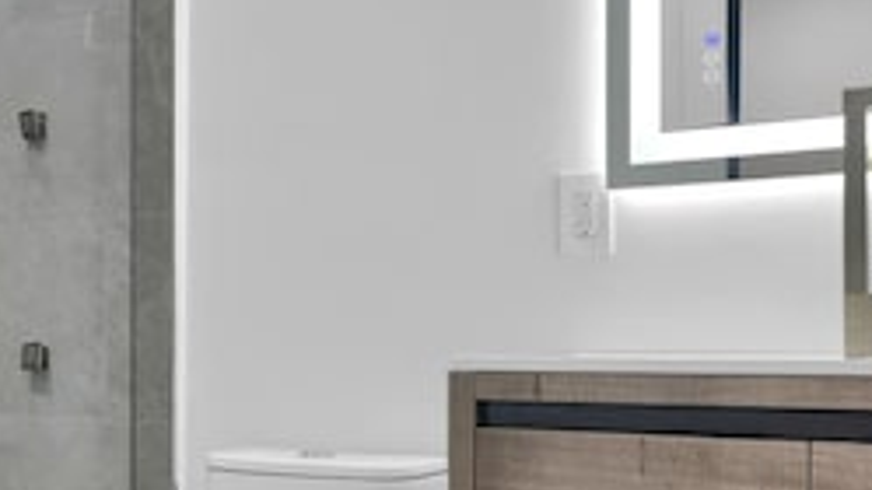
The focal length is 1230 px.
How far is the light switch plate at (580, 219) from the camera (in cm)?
180.4
